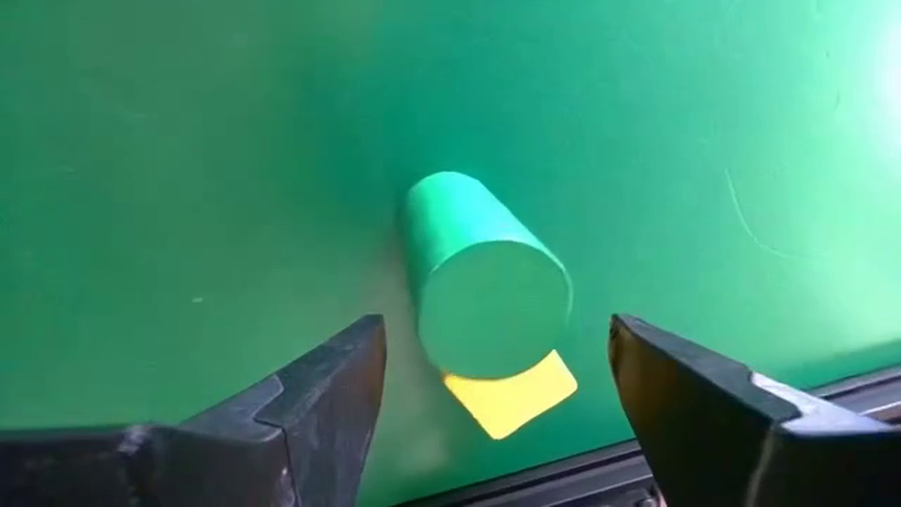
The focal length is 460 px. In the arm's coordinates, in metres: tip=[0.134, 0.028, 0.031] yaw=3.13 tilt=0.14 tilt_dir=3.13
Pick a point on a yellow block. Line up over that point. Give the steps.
Yellow block: pixel (524, 403)
Spot straight below the gripper: (504, 332)
Gap right in the picture ≈ 0.009 m
Gap up in the picture ≈ -0.031 m
Picture right, in the arm's axes = (cos(yaw), sin(yaw)) = (cos(3.13), sin(3.13)) = (-1.000, 0.012)
Picture up, in the arm's axes = (-sin(yaw), cos(yaw)) = (-0.012, -1.000)
Move = gap right · picture right + gap up · picture up = 0.009 · (-1.000, 0.012) + (-0.031) · (-0.012, -1.000) = (-0.009, 0.031) m
New position = tip + move = (0.134, 0.028) + (-0.009, 0.031) = (0.125, 0.059) m
Distance to move = √((-0.009)² + 0.031²) = 0.032 m
Lined up already (within 0.02 m)? 0.032 ≥ 0.02, so no
